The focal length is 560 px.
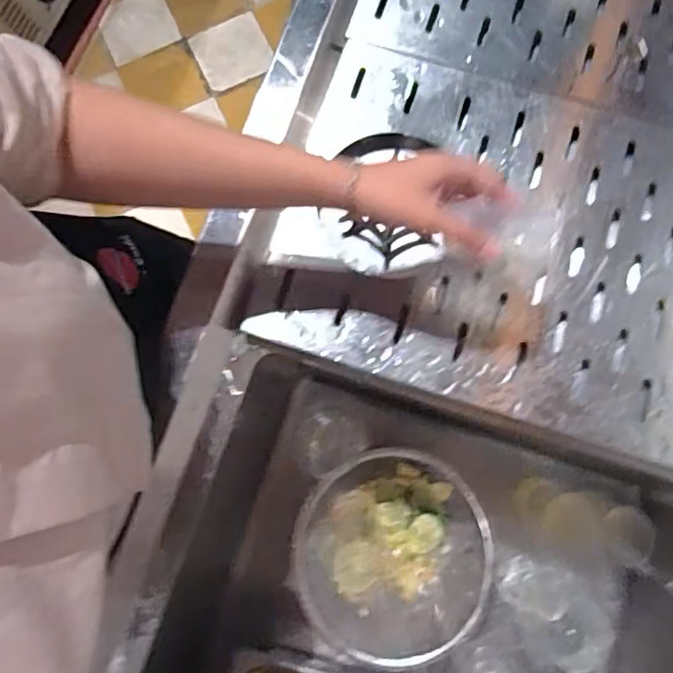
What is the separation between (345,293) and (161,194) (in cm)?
18.4

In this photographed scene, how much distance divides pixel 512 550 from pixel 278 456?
0.334 metres

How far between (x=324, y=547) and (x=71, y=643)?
529mm

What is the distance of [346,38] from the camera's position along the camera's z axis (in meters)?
0.557

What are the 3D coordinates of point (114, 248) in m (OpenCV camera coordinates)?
(-0.188, -0.079, 0.491)

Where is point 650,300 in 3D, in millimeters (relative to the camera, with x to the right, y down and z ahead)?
(292, -36, 506)

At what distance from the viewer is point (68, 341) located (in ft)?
0.844

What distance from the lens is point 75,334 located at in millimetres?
263

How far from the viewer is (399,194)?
1.308 feet

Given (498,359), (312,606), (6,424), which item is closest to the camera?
(6,424)

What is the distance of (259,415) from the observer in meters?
0.794

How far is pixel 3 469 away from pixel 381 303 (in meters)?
0.335

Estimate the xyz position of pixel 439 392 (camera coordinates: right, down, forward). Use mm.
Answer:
(92, 46, 503)

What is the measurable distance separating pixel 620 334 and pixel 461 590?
408 mm

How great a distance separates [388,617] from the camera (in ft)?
2.457

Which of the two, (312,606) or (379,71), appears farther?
(312,606)

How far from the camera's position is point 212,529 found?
0.789 meters

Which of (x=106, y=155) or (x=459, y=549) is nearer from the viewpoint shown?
(x=106, y=155)

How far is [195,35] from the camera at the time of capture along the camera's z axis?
143.4 cm

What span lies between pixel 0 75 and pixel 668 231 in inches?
21.49

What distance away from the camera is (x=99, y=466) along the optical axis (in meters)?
0.284

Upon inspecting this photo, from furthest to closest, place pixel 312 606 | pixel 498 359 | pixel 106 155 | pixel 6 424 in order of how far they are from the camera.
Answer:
pixel 312 606
pixel 498 359
pixel 106 155
pixel 6 424

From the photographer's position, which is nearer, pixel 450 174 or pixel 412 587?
pixel 450 174
